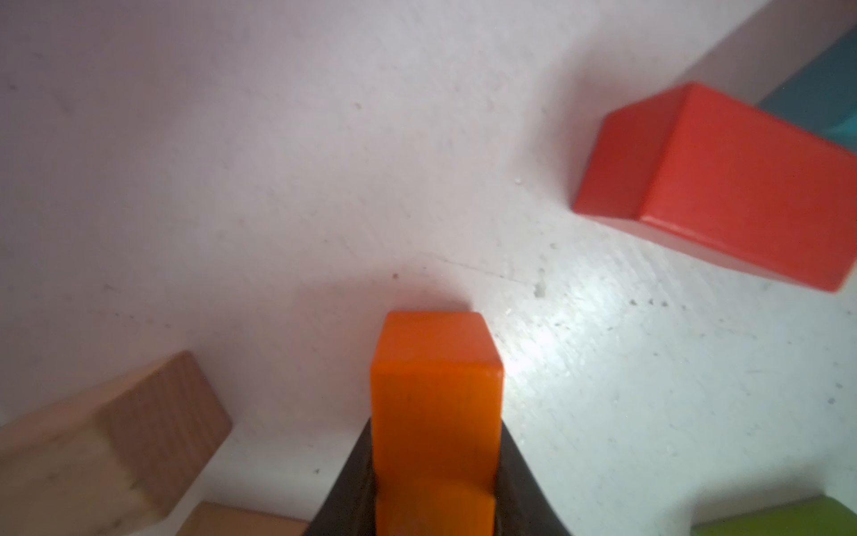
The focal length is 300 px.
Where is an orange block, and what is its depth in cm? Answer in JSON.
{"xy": [435, 365], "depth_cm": 6.8}
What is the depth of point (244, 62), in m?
0.08
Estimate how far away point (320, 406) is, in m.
0.10
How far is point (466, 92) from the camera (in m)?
0.08
